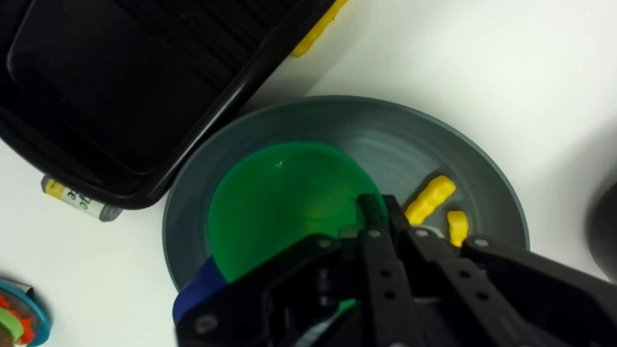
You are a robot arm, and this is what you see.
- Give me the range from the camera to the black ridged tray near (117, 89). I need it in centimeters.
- 24.8 cm
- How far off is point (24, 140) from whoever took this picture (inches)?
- 9.6 in
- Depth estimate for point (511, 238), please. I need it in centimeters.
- 23.7 cm
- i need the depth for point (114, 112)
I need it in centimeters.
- 25.7 cm
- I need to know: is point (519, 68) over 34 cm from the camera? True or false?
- false
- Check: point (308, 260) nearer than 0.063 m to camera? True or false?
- false
